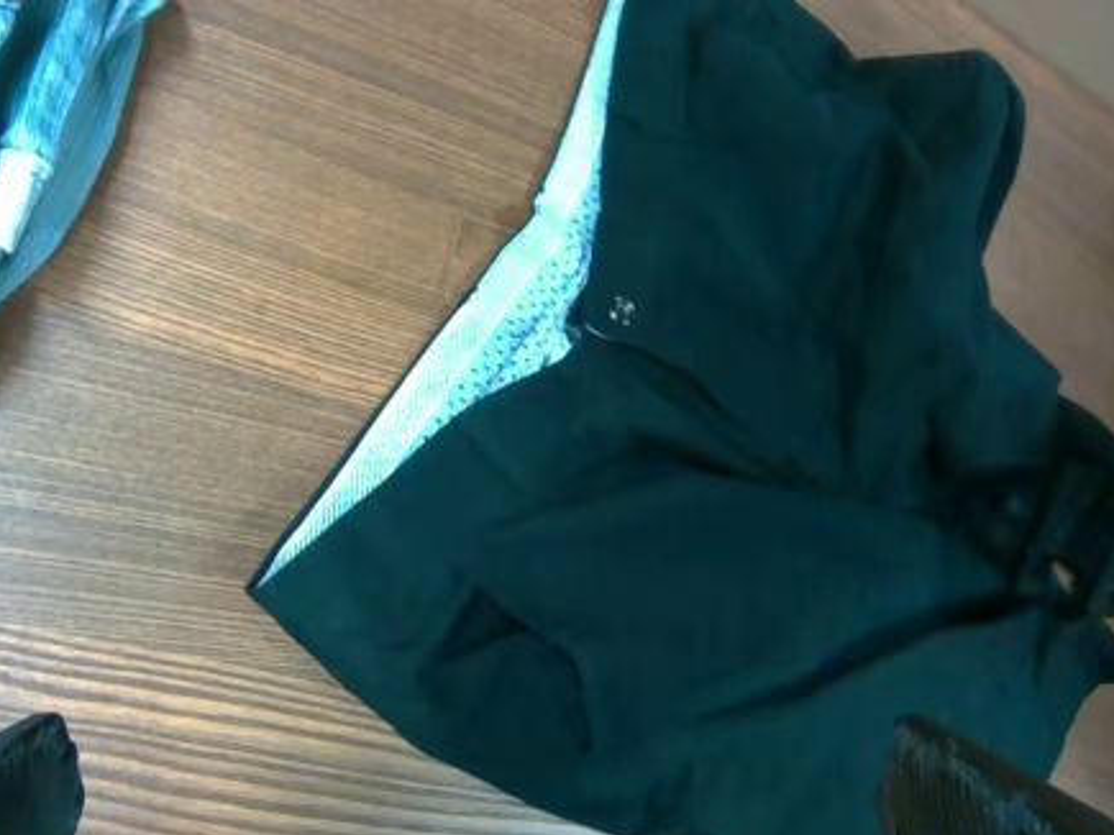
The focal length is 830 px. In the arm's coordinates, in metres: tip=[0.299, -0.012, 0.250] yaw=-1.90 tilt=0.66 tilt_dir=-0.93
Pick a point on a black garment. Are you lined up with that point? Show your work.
Black garment: pixel (651, 590)
Spot straight below the gripper: (220, 587)
Error right in the image ~ 0.202 m
Error up in the image ~ -0.005 m
Image right, in the arm's axes = (cos(yaw), sin(yaw)) = (cos(-1.90), sin(-1.90)) = (-0.323, -0.946)
Image up, in the arm's axes = (-sin(yaw), cos(yaw)) = (0.946, -0.323)
Move = error right * image right + error up * image up = 0.202 * (-0.323, -0.946) + (-0.005) * (0.946, -0.323) = (-0.070, -0.189) m
Target = tip + move = (0.299, -0.012) + (-0.070, -0.189) = (0.229, -0.201) m
Distance to move = sqrt((-0.070)**2 + (-0.189)**2) = 0.202 m
Lined up (within 0.02 m)? 0.202 >= 0.02, so no
